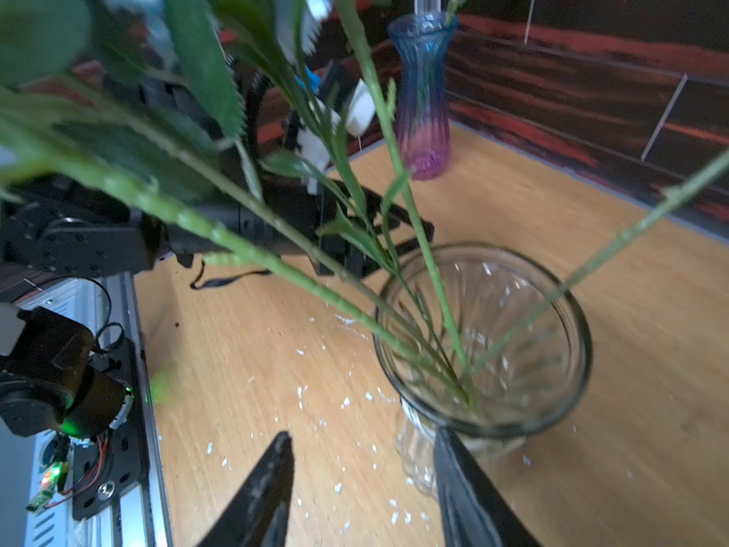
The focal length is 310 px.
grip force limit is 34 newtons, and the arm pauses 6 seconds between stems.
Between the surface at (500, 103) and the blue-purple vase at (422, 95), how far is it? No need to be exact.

8 inches

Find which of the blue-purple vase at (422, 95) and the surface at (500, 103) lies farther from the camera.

The surface at (500, 103)

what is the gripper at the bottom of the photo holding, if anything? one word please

nothing

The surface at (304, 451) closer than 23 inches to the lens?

Yes

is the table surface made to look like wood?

yes, the table has a light wood look.

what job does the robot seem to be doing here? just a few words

arranging flowers in a vase

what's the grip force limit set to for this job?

the grip force limit is 34 newtons.

